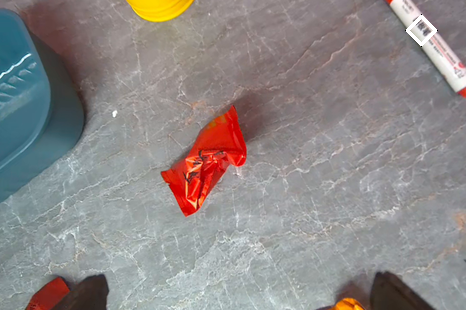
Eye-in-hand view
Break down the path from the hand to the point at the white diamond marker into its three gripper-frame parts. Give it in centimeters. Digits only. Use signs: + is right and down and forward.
[+16.9, -5.0, +21.1]
